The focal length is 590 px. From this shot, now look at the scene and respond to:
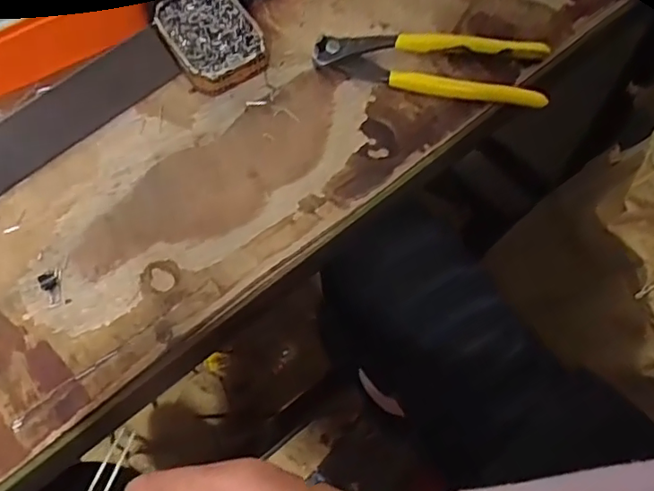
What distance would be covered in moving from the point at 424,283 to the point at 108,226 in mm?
224

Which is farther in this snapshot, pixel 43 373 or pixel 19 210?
pixel 19 210

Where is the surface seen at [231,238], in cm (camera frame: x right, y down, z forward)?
(-6.1, -0.4, 37.8)

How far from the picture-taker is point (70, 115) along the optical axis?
1.391ft

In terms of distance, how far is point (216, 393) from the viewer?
3.336ft

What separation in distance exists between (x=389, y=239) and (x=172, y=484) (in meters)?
0.255

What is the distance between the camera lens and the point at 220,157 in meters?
0.401

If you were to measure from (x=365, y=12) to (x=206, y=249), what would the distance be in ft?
0.734

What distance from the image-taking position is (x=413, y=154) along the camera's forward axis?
1.306 feet

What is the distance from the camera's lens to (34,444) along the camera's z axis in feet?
1.071

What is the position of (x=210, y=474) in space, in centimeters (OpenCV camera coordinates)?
(-4.8, 9.3, 23.9)

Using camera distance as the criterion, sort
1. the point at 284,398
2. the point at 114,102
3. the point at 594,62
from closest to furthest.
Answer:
the point at 114,102
the point at 594,62
the point at 284,398

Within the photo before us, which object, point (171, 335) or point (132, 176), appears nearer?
point (171, 335)

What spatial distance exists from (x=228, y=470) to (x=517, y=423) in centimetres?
26.1

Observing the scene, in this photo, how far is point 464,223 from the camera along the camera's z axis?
3.725 feet

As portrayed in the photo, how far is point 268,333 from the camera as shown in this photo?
106.9 cm

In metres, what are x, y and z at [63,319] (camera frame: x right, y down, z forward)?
(-0.161, 0.045, 0.358)

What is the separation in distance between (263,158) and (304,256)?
0.246 feet

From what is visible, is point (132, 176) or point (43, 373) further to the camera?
point (132, 176)

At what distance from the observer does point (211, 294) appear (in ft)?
1.191

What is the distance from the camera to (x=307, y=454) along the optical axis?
39.07 inches

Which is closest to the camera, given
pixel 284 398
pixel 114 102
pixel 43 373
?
pixel 43 373

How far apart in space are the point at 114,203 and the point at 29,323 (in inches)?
3.61
